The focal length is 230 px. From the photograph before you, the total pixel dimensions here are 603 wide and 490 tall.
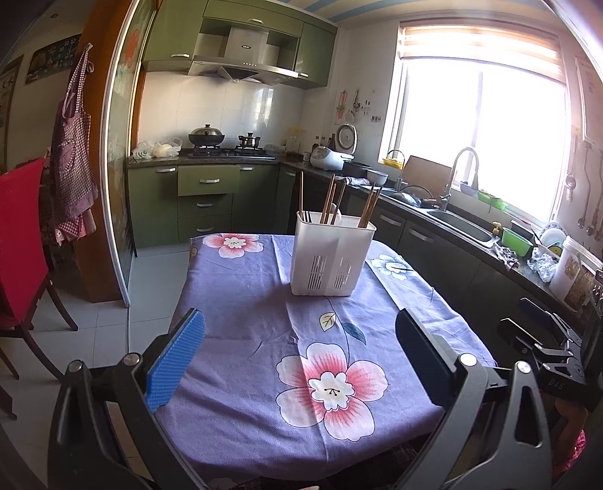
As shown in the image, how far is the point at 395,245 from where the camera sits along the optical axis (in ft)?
3.479

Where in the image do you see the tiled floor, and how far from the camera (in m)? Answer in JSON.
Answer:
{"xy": [150, 283], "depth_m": 1.402}

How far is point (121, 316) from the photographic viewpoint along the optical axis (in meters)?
1.066

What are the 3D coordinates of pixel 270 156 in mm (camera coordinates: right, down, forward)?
(-268, -823, 2004)

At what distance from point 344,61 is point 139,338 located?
2.811 m

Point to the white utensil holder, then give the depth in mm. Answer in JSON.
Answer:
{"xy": [332, 259], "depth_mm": 429}

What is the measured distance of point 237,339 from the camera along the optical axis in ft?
1.101

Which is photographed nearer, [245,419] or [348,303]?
[245,419]

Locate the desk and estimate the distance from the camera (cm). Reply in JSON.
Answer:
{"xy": [241, 301], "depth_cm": 41.7}

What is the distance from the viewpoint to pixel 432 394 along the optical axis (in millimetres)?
66

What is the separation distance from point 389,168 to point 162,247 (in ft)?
6.518

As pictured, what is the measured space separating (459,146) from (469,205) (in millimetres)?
446

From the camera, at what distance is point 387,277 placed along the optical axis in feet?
1.894

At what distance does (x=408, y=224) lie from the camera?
3.220ft

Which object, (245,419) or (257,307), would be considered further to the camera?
(257,307)

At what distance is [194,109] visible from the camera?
1.762 m

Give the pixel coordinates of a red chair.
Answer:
(19, 245)

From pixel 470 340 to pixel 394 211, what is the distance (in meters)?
0.766

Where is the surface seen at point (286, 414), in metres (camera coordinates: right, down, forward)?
(-0.016, 0.209, 0.234)

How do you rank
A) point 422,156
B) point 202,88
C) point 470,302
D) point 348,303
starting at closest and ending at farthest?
point 348,303, point 470,302, point 422,156, point 202,88

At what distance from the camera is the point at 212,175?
1.576 metres
